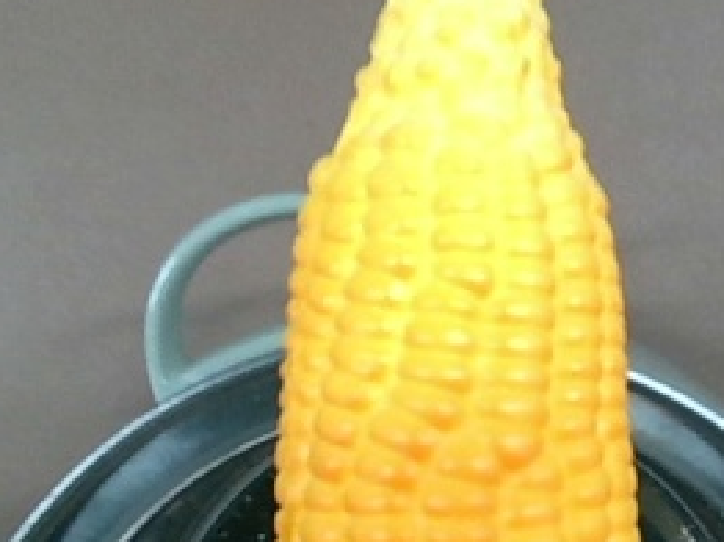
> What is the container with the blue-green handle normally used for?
It is normally used for cooking food.
> How much farther from the camera is pixel (338, 34) than pixel (473, 460)?
10.1 in
> Is the corn at (449, 524) more distant from the camera than 3 in?
Yes
> Is it pixel (366, 103) or pixel (263, 504) that's closer to the camera?
Pixel (366, 103)
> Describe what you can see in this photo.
A bright yellow ear of corn fills the middle of the view, with its rows of kernels clearly visible. Behind it is part of a dark, round container with a blue-green handle. The background is a plain grey-brown surface.
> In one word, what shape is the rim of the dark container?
Round
